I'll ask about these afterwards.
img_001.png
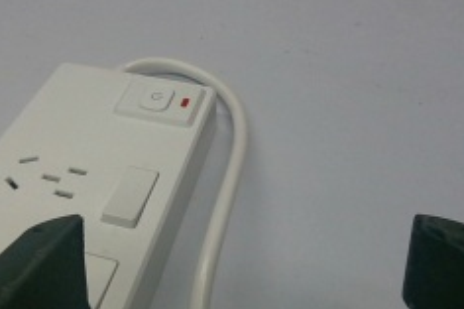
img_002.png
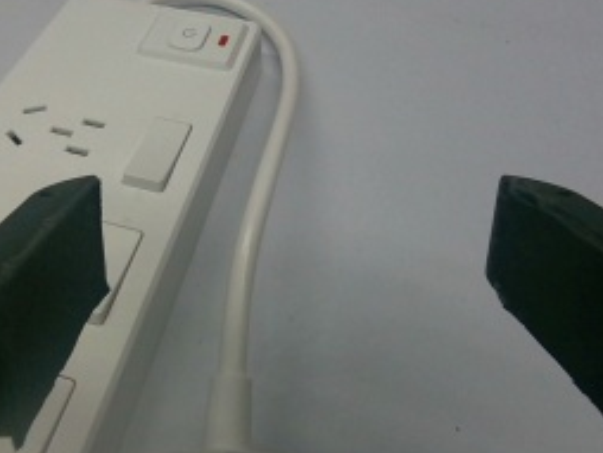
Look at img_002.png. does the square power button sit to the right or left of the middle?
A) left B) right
A
